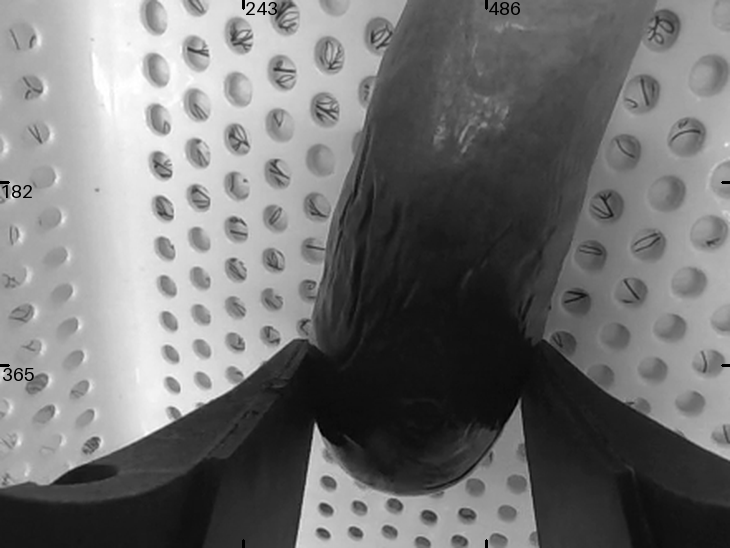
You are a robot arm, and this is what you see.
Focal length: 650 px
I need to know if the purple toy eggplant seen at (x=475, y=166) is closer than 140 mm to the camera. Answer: yes
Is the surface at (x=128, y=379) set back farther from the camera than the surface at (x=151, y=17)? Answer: yes
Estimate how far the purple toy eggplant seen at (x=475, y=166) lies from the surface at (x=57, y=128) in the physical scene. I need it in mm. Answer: 116 mm
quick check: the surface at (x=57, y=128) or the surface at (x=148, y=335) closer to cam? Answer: the surface at (x=57, y=128)
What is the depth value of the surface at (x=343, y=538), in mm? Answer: 209 mm
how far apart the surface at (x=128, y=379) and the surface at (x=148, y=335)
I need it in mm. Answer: 17 mm
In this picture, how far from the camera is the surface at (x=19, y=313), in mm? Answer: 170 mm
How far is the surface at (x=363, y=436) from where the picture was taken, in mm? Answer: 121 mm
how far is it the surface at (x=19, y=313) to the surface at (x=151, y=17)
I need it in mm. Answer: 80 mm
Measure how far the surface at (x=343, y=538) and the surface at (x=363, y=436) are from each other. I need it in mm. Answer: 104 mm
